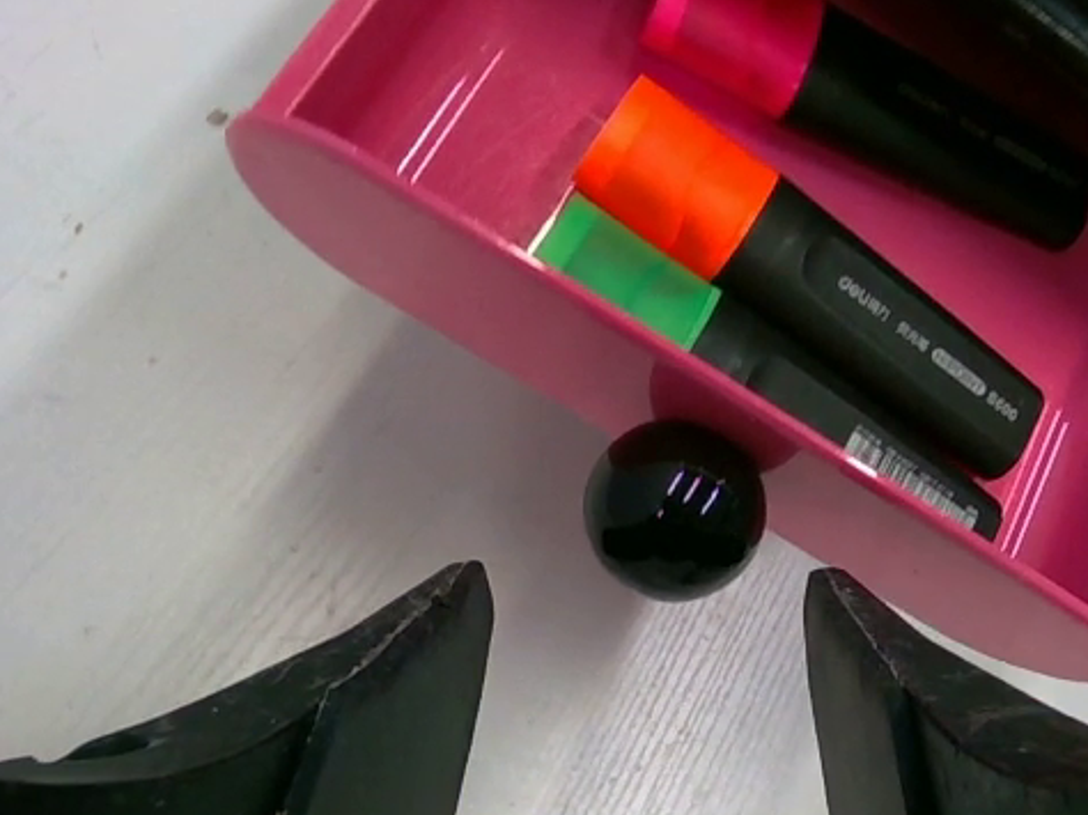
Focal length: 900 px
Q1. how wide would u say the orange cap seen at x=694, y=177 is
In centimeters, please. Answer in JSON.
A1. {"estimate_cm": 3.3}

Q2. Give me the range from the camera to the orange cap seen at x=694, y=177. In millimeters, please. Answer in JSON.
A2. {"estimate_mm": 165}

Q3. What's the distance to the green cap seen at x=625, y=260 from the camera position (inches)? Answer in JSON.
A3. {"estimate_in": 6.4}

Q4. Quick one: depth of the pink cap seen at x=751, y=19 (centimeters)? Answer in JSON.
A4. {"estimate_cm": 17.6}

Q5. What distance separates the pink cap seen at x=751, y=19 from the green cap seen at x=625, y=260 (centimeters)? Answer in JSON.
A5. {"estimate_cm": 5.8}

